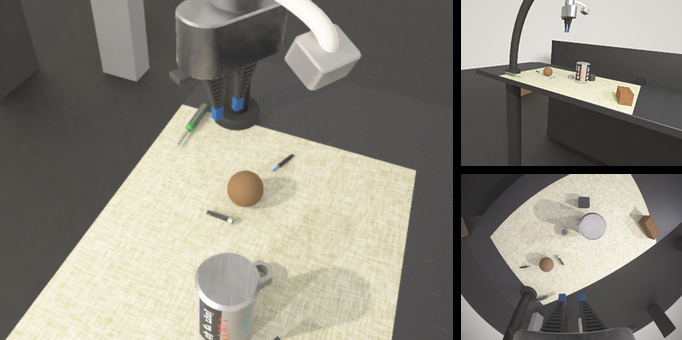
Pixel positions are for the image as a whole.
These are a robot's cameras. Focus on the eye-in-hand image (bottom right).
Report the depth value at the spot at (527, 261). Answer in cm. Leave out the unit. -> 39.2
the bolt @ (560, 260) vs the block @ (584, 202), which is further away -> bolt
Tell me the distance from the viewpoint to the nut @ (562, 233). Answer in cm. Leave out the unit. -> 34.2
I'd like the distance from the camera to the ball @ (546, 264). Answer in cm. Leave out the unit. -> 34.0
